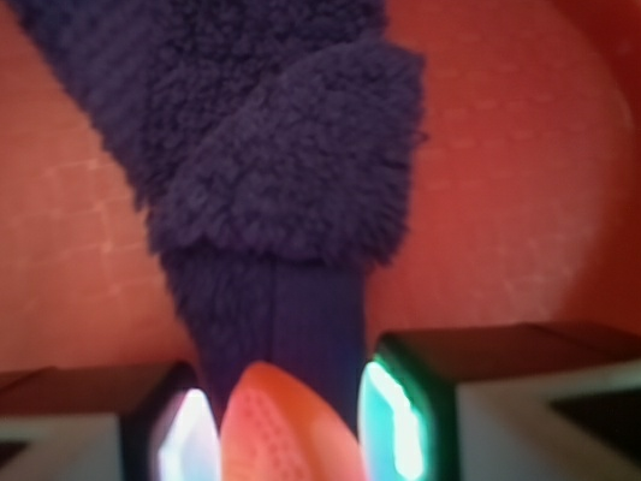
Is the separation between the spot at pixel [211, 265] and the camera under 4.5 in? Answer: yep
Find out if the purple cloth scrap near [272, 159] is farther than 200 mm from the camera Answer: nope
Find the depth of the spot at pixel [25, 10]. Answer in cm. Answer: around 7.2 cm
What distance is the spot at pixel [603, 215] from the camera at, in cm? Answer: around 9.8 cm
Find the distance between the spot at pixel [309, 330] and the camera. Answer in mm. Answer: around 76 mm
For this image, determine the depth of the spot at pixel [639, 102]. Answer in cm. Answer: around 9.8 cm
